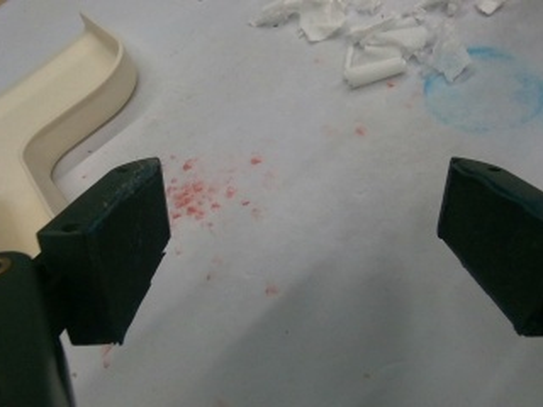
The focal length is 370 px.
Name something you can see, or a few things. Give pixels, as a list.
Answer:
- faint blue ring (489,90)

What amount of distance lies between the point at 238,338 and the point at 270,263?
2.7cm

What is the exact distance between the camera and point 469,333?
0.104 meters

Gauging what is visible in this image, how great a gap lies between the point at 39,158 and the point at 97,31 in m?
0.100

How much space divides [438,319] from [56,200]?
0.512ft

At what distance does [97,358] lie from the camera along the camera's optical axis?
0.432 ft

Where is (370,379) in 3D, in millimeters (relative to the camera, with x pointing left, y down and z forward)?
(-29, 51, 105)

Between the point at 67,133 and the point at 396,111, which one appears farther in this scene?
the point at 67,133

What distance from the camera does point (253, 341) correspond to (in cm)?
12.0

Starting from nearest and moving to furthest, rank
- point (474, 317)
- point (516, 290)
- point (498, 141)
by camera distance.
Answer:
1. point (516, 290)
2. point (474, 317)
3. point (498, 141)

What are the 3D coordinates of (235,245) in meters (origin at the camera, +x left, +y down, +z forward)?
(0.014, 0.016, 0.141)

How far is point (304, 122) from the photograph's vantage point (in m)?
0.164

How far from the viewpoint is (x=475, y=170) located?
88 millimetres

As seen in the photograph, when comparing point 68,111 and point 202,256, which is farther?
point 68,111

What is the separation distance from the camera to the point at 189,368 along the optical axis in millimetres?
121

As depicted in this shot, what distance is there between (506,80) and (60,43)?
0.932 feet

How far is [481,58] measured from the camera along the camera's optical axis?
15.5 cm

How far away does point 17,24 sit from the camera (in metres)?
0.308
